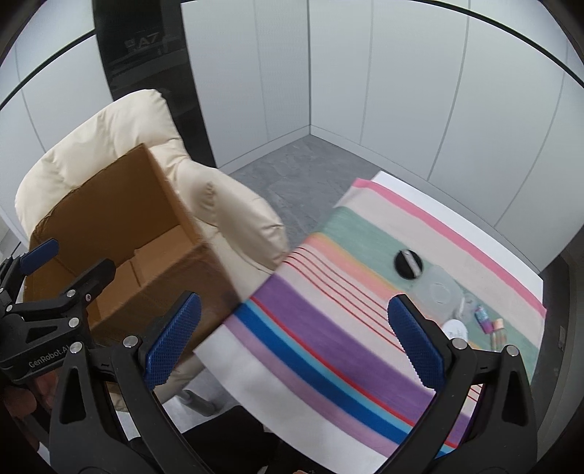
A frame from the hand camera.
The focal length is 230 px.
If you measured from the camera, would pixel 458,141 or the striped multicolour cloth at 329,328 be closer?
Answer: The striped multicolour cloth at 329,328 is nearer.
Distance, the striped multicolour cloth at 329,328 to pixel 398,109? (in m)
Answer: That's roughly 1.114 m.
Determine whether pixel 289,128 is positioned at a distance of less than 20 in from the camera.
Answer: No.
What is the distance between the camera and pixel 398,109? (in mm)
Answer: I'd say 946 mm.
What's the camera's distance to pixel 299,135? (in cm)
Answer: Roughly 149.6 cm from the viewpoint.
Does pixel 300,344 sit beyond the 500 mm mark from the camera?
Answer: No.
